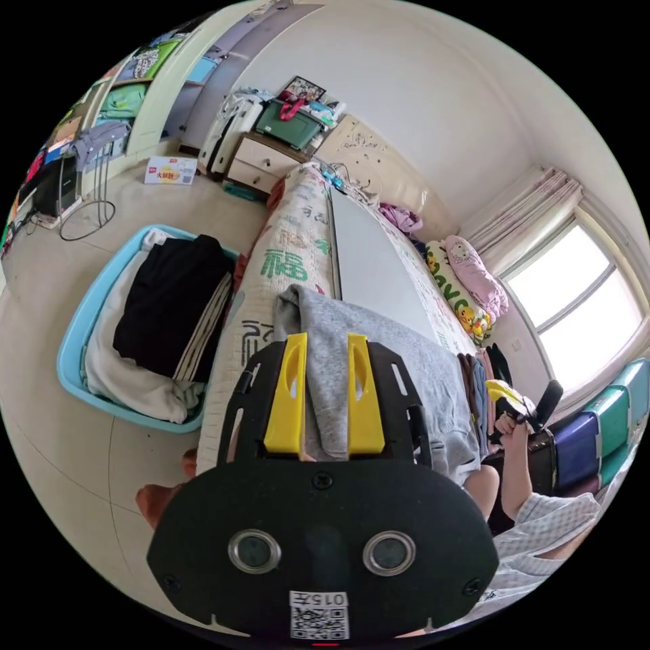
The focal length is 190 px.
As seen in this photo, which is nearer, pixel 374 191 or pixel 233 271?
pixel 233 271

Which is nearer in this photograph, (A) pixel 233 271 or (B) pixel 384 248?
(A) pixel 233 271

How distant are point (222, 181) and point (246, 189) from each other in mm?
260

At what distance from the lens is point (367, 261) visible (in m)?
0.58

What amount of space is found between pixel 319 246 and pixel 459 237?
5.468ft

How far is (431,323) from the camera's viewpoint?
0.68 metres

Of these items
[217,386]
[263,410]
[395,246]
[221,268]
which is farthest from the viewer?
[395,246]

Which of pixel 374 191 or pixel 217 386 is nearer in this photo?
pixel 217 386

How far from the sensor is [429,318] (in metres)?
0.70

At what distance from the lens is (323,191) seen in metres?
0.85

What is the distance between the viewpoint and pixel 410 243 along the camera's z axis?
5.329ft

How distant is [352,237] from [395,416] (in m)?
0.67

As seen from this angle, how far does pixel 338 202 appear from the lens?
0.83m

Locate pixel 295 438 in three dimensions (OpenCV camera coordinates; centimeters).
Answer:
(-1.2, 3.9, 6.3)

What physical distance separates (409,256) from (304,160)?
1053 millimetres

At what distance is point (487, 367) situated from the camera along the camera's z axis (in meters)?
0.55

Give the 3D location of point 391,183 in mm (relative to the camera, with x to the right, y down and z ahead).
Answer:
(634, -1492, 1516)

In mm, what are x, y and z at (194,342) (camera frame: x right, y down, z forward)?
(-298, 25, 363)

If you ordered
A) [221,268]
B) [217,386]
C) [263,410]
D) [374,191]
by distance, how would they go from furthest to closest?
1. [374,191]
2. [221,268]
3. [217,386]
4. [263,410]

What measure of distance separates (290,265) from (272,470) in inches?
14.12

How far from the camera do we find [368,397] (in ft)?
0.26

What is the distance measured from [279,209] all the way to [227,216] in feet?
2.53

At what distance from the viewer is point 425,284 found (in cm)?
101.8
